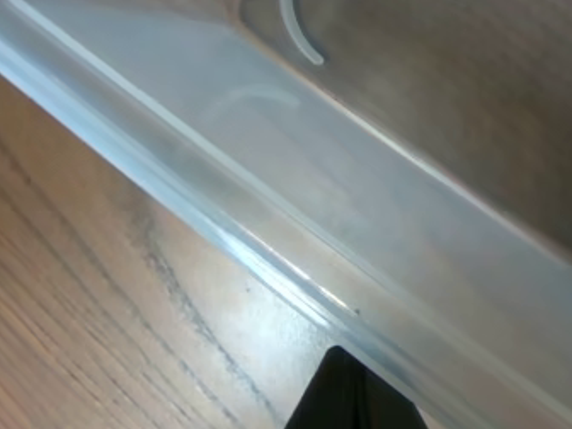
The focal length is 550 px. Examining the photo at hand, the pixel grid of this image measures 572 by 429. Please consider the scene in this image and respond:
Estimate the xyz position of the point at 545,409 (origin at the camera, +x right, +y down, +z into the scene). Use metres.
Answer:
(0.079, 0.059, 0.162)

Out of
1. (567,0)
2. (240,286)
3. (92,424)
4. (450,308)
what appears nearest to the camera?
(567,0)

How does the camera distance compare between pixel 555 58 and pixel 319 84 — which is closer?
pixel 555 58

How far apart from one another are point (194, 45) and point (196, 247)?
6.9cm

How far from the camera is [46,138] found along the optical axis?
0.715 ft

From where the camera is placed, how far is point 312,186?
17.9 centimetres

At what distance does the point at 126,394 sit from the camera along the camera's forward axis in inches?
8.73

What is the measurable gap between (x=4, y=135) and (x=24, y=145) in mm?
11

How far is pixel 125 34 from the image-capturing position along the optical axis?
0.640ft

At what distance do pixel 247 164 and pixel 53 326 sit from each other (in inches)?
4.29

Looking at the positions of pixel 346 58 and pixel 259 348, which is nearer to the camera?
pixel 346 58

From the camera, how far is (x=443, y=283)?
0.167 meters

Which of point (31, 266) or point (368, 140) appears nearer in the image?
point (368, 140)

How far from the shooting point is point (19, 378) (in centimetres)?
24.2

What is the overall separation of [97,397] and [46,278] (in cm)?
5.0

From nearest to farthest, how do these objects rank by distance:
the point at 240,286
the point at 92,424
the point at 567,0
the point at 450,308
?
the point at 567,0 < the point at 450,308 < the point at 240,286 < the point at 92,424

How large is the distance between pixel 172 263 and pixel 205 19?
0.280 ft

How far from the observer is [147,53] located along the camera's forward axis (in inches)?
7.58

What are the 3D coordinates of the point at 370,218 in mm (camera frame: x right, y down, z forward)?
(27, 1, 173)

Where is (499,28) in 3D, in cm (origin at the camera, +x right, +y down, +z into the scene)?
(6.1, -5.3, 15.0)

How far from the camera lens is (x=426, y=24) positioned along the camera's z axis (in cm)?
15.8

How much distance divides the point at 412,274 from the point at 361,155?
0.041 m

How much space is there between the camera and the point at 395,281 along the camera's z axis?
0.566ft
